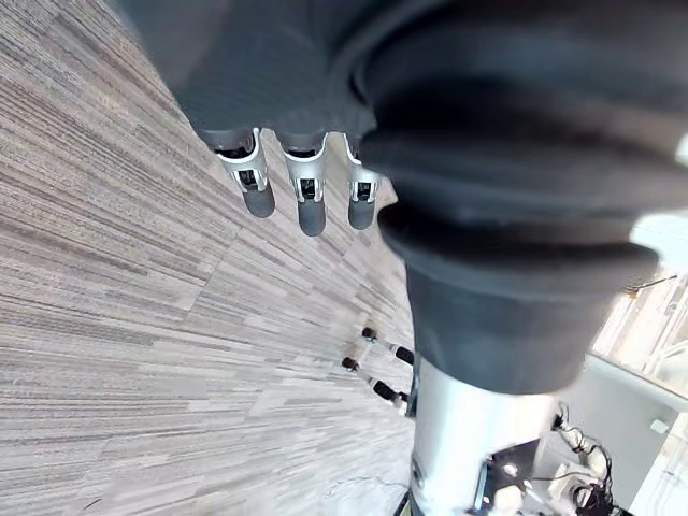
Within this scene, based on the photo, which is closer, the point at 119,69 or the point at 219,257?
the point at 119,69

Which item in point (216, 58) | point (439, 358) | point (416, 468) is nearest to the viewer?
point (216, 58)

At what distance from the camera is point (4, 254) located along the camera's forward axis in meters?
0.47

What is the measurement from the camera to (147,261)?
626mm

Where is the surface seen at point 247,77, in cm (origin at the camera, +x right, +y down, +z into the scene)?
(-2.3, -4.3, 7.0)

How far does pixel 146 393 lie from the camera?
75.5 centimetres

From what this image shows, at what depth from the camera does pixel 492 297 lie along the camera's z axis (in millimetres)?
64

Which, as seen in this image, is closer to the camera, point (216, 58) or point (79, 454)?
point (216, 58)

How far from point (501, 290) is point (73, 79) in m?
0.62

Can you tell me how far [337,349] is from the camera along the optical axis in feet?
4.45

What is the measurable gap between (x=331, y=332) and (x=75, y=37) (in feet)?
3.44

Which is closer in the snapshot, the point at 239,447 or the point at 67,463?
the point at 67,463

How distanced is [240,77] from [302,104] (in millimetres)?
14

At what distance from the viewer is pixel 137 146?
1.747 ft

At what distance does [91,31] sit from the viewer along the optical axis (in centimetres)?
43.3

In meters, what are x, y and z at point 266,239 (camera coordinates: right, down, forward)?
(-0.223, -0.085, 0.823)

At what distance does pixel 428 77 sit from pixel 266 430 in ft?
4.43

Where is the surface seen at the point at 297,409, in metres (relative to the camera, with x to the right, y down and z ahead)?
(-0.228, 0.549, 1.315)

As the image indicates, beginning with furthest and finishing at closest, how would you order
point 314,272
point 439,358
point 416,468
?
point 314,272, point 416,468, point 439,358

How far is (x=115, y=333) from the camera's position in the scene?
0.64 meters

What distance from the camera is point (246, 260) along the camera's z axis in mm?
807

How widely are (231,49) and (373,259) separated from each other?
121.4 centimetres

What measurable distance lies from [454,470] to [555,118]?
0.408 feet
